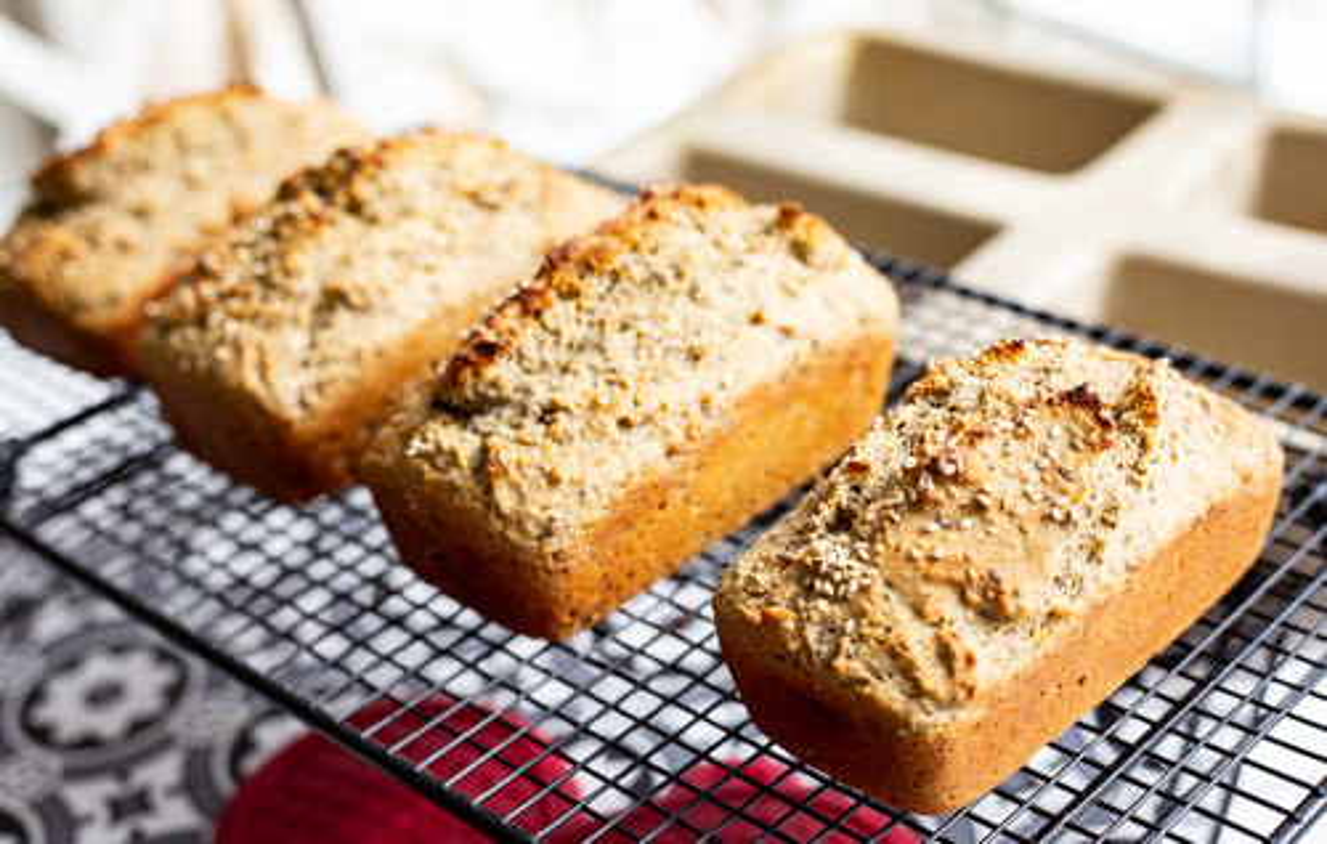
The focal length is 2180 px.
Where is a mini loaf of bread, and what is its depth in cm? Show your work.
Pixel: (991, 563)
Edges: (752, 717), (1240, 410)
Size in pixels = √((1240 - 752)² + (717 - 410)²) = 577 px
Real size ≈ 13.0 cm
Distance = focal length × real size / size in pixels = 2180 × 13.0 / 577 = 49.1 cm
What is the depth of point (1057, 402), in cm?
50.6
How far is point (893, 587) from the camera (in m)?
0.479
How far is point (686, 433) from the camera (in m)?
0.548
